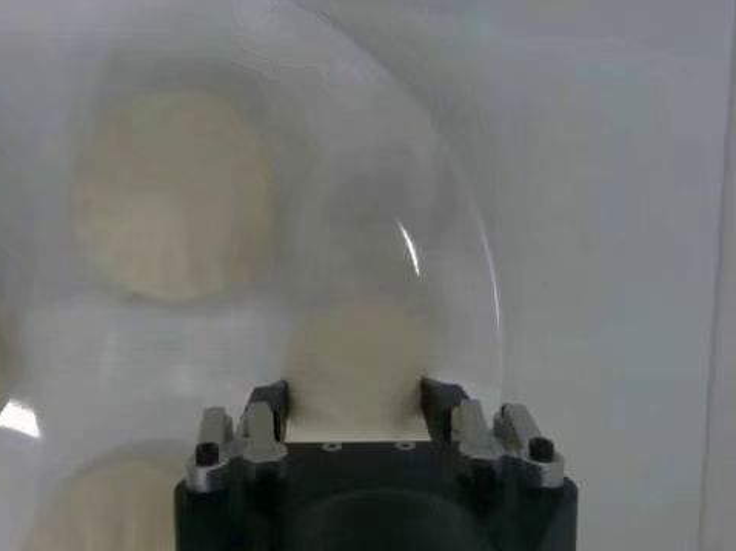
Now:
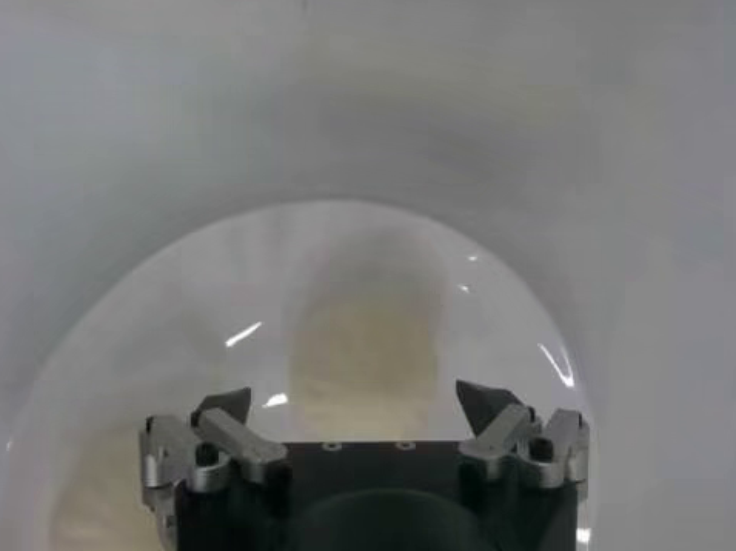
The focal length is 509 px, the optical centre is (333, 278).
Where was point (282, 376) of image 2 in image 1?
[64, 210]
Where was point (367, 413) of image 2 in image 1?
[195, 259]
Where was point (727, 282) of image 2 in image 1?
[681, 93]
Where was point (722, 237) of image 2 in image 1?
[675, 34]
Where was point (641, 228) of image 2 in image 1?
[566, 19]
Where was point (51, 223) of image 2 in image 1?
out of view
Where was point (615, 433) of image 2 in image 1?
[542, 283]
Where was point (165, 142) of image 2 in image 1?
out of view
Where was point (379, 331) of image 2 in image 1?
[201, 148]
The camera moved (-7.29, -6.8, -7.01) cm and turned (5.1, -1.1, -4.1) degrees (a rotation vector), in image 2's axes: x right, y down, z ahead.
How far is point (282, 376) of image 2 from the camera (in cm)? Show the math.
Match in image 1: (64, 210)
Lens distortion: small
Corrected for the turn = (64, 210) rotated by (-5.1, 1.1, 4.1) degrees = (83, 238)
Parallax in x = 83 - 282 = -199 px
Pixels from centre = 83 - 333 = -250 px
Depth = (focal length * move right - pixels from centre * move ahead) / parallax = (509 * (-7.29) - (-250) * (-7.01)) / (-199) = (-3710.61 - 1752.5) / (-199) = -5463.11 / (-199) = 27.5 cm
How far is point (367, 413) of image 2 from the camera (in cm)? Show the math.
Match in image 1: (195, 259)
Lens distortion: small
Corrected for the turn = (195, 259) rotated by (-5.1, 1.1, 4.1) degrees = (206, 295)
Parallax in x = 206 - 367 = -161 px
Pixels from centre = 206 - 333 = -127 px
Depth = (focal length * move right - pixels from centre * move ahead) / parallax = (509 * (-7.29) - (-127) * (-7.01)) / (-161) = (-3710.61 - 890.27) / (-161) = -4600.88 / (-161) = 28.6 cm
